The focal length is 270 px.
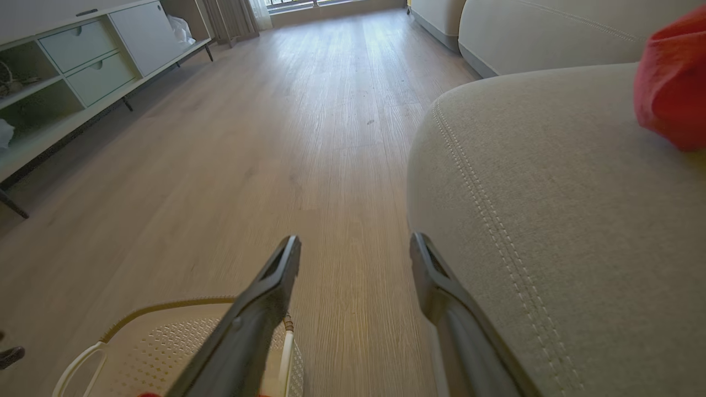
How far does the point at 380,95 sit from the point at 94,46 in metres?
1.379

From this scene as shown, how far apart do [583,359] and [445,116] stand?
273 mm

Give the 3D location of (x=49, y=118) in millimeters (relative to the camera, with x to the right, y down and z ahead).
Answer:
(-1333, -350, 1145)

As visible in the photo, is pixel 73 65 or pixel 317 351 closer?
pixel 317 351

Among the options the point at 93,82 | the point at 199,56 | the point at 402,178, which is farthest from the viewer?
the point at 199,56

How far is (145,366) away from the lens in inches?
16.26

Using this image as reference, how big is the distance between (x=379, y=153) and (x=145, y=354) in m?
0.756

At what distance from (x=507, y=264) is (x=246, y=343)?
0.179 metres

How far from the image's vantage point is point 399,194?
2.478 feet

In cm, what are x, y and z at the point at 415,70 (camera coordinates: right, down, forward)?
(33.6, -66.7, 143.0)

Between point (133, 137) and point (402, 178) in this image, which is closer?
point (402, 178)

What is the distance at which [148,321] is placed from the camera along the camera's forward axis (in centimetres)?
39.2

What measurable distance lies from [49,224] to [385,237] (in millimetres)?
1158

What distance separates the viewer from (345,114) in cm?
116.9

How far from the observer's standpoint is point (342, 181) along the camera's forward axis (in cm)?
83.4

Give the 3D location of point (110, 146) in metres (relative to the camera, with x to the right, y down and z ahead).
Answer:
(-1.185, -0.249, 1.308)

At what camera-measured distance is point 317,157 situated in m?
0.950

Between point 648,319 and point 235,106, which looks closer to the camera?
point 648,319

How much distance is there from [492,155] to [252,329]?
0.815 ft

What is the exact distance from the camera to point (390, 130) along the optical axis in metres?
1.012

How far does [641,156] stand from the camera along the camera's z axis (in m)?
0.187

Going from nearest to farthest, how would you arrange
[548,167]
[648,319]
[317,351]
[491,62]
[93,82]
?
[648,319], [548,167], [317,351], [491,62], [93,82]

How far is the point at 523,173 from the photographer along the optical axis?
21.9 centimetres
